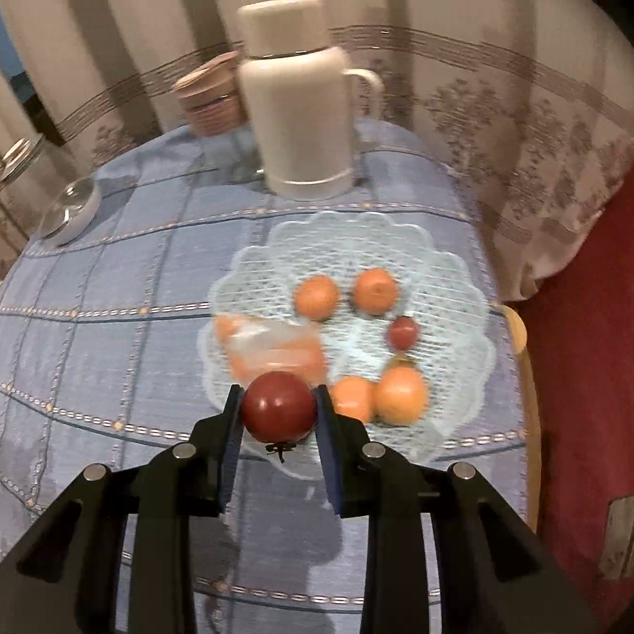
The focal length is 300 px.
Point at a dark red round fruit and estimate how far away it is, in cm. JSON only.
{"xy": [278, 404], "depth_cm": 10.6}
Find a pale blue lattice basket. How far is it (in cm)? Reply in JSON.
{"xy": [454, 355], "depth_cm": 20.3}
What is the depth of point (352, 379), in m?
0.21
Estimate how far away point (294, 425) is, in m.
0.10
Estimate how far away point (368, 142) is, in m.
0.30
